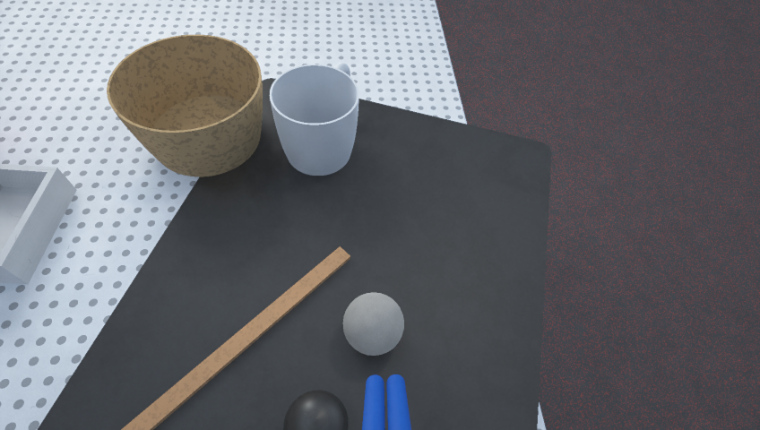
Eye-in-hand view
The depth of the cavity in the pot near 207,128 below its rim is 61 millimeters.
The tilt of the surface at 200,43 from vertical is 5 deg.
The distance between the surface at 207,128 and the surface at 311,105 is 109 millimeters.
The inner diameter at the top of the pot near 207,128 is 117 millimeters.
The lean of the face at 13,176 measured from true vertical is 0 deg.
